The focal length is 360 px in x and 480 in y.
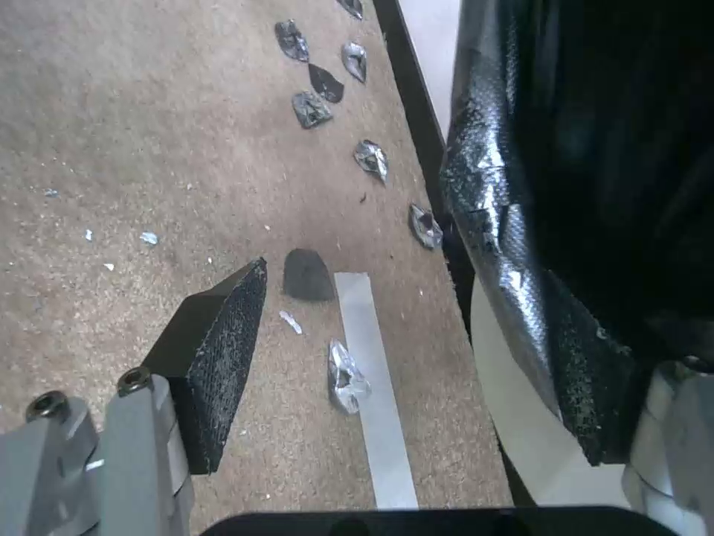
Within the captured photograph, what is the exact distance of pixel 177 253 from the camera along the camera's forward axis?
0.347 metres

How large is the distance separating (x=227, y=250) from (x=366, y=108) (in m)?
0.331

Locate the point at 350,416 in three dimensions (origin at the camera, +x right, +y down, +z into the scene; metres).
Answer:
(-0.007, 0.118, 0.386)

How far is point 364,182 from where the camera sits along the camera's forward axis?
536mm

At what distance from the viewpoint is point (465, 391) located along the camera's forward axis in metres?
0.495

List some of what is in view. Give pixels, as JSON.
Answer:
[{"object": "trash bin", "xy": [512, 401]}]

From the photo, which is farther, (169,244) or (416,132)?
(416,132)

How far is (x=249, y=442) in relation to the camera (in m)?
0.323

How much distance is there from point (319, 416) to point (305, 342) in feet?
0.198

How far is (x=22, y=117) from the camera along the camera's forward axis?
12.43 inches

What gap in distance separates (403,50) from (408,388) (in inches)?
19.00

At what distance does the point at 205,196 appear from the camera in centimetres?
38.5

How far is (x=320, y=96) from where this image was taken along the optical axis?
1.809 ft

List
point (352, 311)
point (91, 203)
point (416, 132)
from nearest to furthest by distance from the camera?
point (91, 203)
point (352, 311)
point (416, 132)

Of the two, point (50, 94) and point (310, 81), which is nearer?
point (50, 94)

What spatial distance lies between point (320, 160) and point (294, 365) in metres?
0.228

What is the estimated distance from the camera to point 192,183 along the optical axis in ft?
1.253

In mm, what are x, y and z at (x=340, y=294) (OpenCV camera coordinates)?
(-21, 23, 440)
